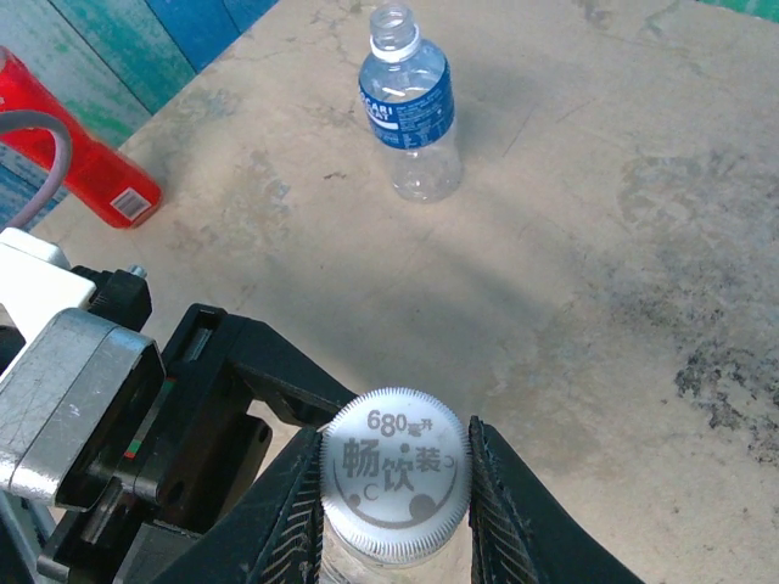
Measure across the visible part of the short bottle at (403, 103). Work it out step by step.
Real span ~ 6.0 cm
Edges: (366, 108), (452, 97)
Apparent span = sqrt((452 - 366)**2 + (108 - 97)**2) = 87 px
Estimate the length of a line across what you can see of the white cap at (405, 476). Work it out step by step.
Real span ~ 2.7 cm
Edges: (321, 476), (470, 476)
Apparent span = 470 - 321 = 149 px
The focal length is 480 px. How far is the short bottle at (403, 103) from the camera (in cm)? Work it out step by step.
Distance from the camera = focal length * real span / apparent span = 480 * 6.0 / 87 = 33.1 cm
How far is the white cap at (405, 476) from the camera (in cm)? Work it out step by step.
Distance from the camera = focal length * real span / apparent span = 480 * 2.7 / 149 = 8.7 cm
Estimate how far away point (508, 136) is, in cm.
42.3
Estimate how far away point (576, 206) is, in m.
0.381
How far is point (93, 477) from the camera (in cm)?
11.4
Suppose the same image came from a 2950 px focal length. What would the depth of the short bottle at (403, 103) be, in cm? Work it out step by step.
Distance from the camera = focal length * real span / apparent span = 2950 * 6.0 / 87 = 203.4 cm
